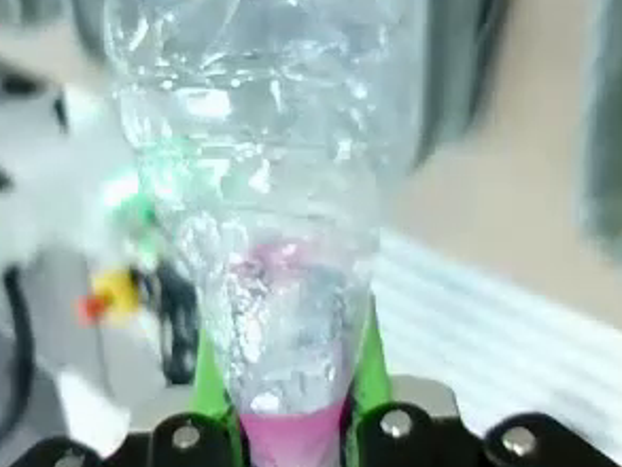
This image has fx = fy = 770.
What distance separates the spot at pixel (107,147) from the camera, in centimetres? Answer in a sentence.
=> Along the camera's viewing axis, the spot at pixel (107,147) is 87.9 cm out.
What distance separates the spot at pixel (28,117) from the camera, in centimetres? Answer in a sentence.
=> The estimated depth of the spot at pixel (28,117) from the camera is 258.9 cm.
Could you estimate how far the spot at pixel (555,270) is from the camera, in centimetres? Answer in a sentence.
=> From the lens, the spot at pixel (555,270) is about 43.3 cm away.
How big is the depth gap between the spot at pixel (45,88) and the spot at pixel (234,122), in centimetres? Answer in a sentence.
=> The distance from the camera to the spot at pixel (45,88) exceeds that to the spot at pixel (234,122) by 248.7 cm.
